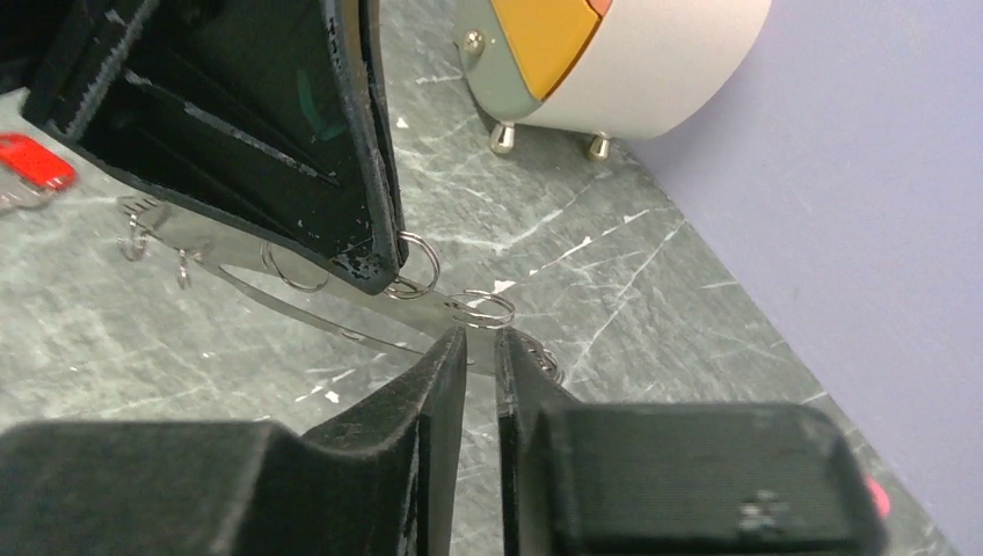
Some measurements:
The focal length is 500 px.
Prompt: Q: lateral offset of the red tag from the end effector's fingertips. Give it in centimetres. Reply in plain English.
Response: The off-center distance of the red tag from the gripper centerline is 27.8 cm left.

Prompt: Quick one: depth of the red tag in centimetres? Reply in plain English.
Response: The red tag has a depth from the camera of 29.9 cm.

